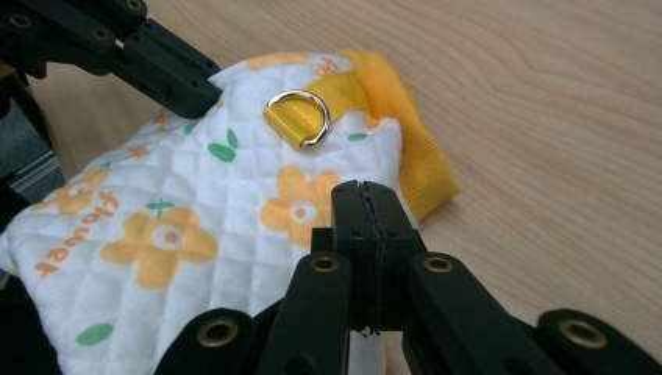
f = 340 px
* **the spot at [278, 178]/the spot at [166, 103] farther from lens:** the spot at [166, 103]
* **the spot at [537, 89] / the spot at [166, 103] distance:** 19cm
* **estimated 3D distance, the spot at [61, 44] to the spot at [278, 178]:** 9cm
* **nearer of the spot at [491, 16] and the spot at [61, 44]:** the spot at [61, 44]
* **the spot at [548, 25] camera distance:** 20cm
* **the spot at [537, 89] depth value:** 18cm
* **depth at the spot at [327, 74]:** 14cm
